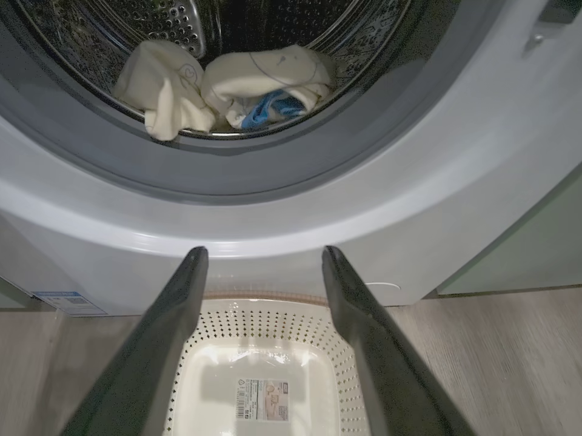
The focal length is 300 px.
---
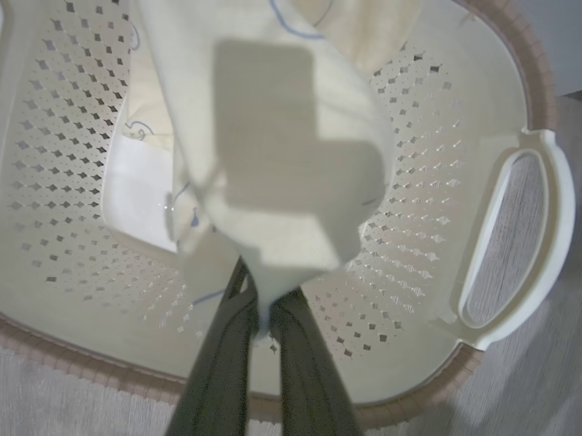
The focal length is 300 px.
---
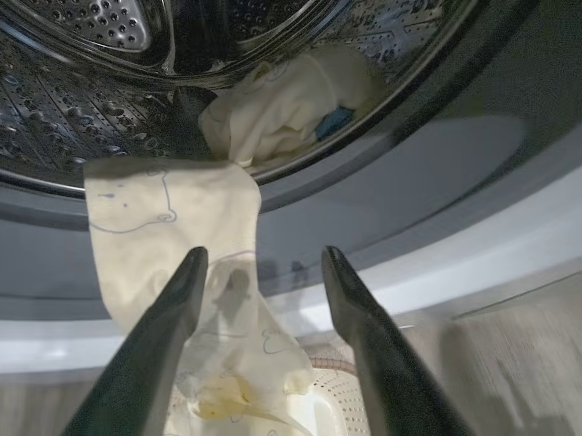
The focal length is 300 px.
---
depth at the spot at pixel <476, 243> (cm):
15
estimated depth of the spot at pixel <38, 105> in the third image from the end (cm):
19
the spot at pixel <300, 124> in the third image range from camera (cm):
20
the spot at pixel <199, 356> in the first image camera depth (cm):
48
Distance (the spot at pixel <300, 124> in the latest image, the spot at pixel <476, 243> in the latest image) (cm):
13
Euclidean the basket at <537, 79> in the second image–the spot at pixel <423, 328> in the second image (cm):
13
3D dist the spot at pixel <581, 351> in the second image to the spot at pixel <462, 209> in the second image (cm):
40
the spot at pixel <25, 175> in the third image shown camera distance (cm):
18
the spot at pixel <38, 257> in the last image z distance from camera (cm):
16
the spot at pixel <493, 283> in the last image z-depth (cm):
19
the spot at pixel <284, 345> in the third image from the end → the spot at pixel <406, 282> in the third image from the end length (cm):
22
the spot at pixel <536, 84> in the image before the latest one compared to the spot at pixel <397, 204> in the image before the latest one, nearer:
spot at pixel <536, 84> in the image before the latest one
